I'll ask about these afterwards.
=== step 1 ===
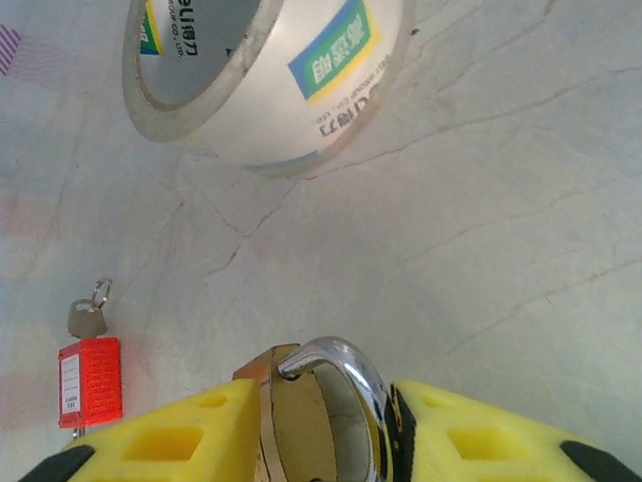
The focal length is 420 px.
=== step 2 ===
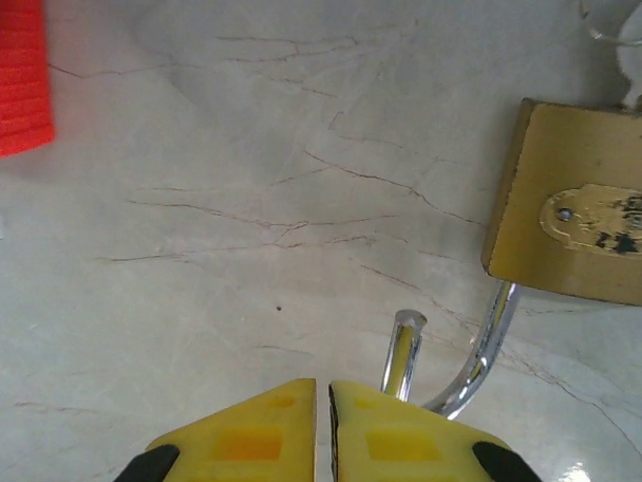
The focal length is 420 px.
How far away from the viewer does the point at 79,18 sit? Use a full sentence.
The point at 79,18 lies at roughly 9.4 centimeters from the camera.

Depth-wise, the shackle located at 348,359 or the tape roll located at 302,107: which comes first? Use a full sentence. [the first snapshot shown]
Of the shackle located at 348,359 and the tape roll located at 302,107, the camera is closer to the shackle.

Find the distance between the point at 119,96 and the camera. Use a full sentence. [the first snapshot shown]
In camera coordinates, the point at 119,96 has a depth of 28.6 centimeters.

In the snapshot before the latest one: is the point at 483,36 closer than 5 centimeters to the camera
no

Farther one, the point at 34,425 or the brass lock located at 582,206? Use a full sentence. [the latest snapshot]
Of the two, the point at 34,425 and the brass lock located at 582,206, the farther is the point at 34,425.

